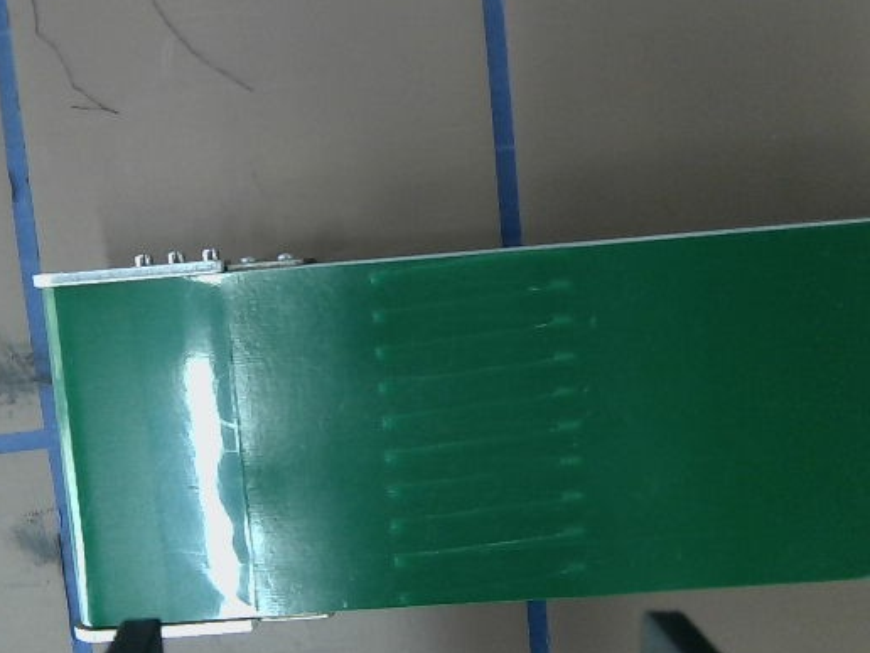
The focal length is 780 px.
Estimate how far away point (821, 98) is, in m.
0.374
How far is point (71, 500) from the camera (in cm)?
33.6
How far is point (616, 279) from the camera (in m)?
0.321
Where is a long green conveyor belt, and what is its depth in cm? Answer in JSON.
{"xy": [617, 417], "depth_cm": 32.6}
